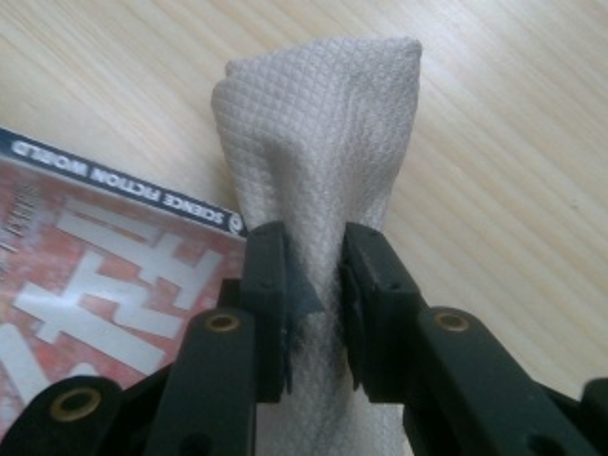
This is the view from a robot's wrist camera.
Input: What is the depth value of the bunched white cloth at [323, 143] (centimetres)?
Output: Maybe 9.4 centimetres.
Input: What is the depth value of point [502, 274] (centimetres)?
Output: Around 15.4 centimetres.
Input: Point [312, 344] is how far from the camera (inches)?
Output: Close to 3.5 inches.
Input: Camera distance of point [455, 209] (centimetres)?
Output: Around 15.6 centimetres.
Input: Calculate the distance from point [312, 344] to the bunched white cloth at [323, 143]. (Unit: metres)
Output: It's about 0.045 metres.
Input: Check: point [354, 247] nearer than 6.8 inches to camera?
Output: yes
